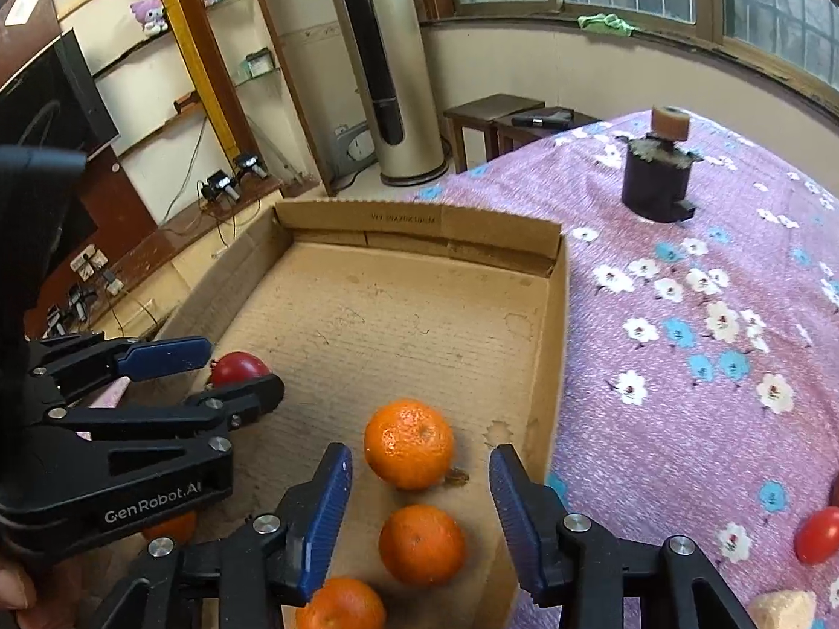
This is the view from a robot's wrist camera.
I'm about to grab the orange at 409,443. How wide is it? Reply in plain English. The width of the orange at 409,443 is 1.5 inches.
Compute the depth of the orange at 409,443 in camera coordinates. Reply in plain English. Measured from the camera, the orange at 409,443 is 5.4 inches away.
